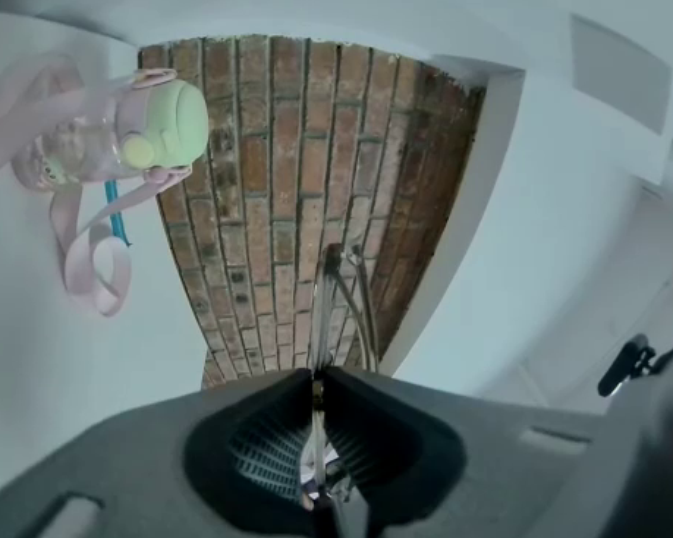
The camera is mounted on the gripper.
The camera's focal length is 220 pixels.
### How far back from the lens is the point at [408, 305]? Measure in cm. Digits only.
79.4

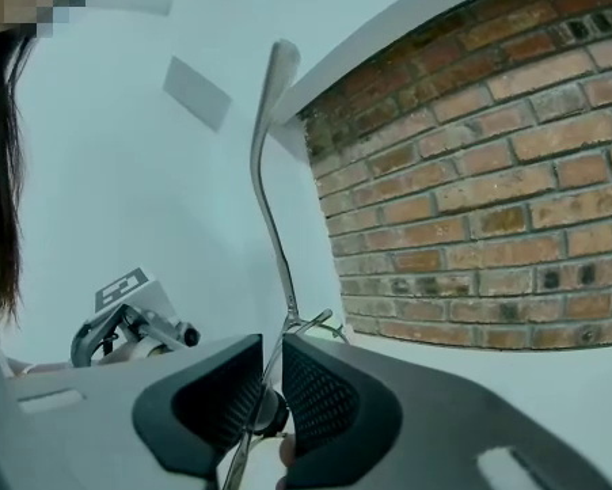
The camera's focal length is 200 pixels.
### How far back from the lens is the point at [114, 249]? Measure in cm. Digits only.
36.4

